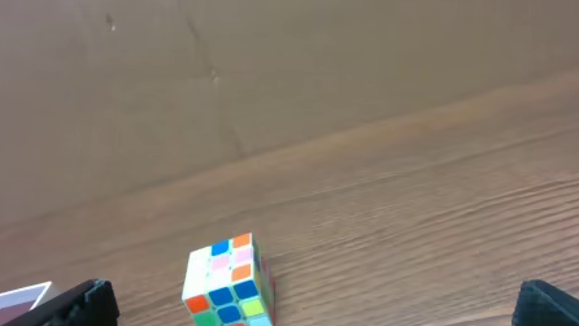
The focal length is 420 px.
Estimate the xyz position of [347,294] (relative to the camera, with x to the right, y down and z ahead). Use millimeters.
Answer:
(48, 107, 346)

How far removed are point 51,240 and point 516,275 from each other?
1.919ft

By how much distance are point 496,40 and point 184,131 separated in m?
0.462

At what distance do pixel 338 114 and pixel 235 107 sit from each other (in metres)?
0.149

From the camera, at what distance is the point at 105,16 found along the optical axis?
55.3cm

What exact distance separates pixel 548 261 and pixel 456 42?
1.162 ft

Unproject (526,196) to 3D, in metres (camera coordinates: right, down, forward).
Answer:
(0.219, 0.031, 0.378)

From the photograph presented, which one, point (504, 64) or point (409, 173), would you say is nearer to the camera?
point (409, 173)

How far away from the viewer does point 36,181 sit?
2.181 feet

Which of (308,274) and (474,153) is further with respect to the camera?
(474,153)

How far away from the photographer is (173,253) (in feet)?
1.577

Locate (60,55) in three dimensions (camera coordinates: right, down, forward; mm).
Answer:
(-309, -146, 576)

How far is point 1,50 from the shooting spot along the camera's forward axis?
0.572m

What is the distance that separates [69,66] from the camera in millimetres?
584

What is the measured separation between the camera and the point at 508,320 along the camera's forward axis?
279 mm

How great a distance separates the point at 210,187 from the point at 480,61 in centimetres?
42.0

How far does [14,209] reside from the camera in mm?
688

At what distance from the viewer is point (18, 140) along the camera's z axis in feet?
2.077

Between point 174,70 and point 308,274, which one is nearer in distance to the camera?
point 308,274

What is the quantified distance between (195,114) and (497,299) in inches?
18.14

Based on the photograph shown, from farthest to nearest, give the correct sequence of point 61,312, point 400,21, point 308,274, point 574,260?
point 400,21 → point 308,274 → point 574,260 → point 61,312

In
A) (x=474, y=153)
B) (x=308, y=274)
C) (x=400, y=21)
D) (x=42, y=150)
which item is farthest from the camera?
(x=42, y=150)

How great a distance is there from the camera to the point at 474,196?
1.316 ft
